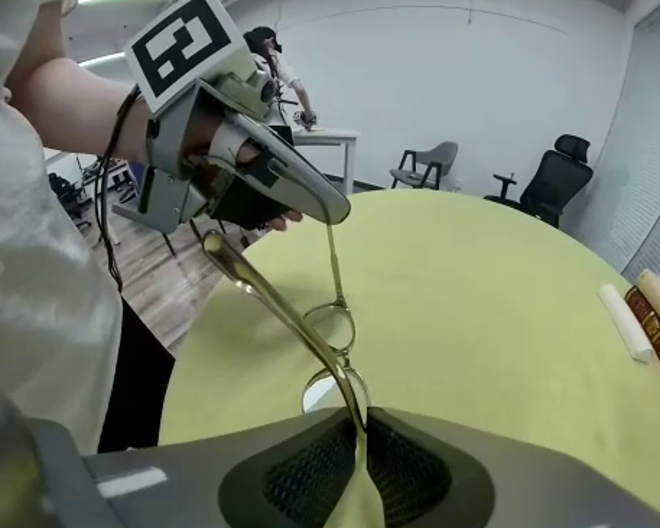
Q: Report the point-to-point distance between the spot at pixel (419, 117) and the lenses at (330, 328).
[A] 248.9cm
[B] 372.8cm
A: A
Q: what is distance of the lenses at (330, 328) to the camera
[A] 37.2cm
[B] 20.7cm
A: B
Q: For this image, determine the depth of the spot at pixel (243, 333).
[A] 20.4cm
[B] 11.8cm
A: A
